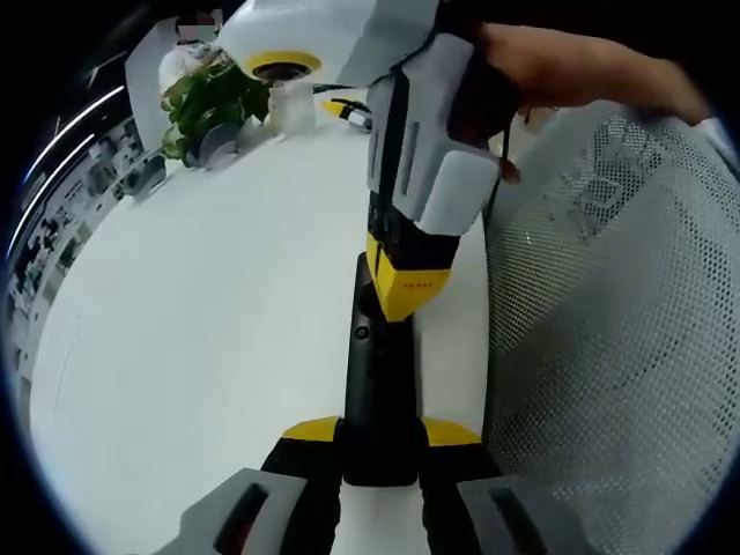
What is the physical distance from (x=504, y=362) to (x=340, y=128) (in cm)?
50.0

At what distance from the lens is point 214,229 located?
0.750 feet

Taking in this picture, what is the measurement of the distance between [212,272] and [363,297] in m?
0.157

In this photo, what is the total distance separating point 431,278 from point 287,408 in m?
0.110

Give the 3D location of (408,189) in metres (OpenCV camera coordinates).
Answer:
(0.009, -0.035, 0.075)

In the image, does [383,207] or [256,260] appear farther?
[256,260]

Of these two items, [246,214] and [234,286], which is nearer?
[234,286]

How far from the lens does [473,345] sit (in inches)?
5.69

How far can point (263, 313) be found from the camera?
163 mm

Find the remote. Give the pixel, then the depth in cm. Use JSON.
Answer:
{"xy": [379, 387], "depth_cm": 11.8}

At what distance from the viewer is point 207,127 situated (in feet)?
1.054

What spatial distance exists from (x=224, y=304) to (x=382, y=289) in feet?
0.452

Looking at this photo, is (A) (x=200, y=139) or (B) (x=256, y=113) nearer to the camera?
(A) (x=200, y=139)

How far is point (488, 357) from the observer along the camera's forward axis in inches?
5.49

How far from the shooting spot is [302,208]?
9.37 inches

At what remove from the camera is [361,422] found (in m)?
0.103

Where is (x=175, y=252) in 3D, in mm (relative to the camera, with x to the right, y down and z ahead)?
(-250, -52, 211)

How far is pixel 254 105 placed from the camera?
0.369m
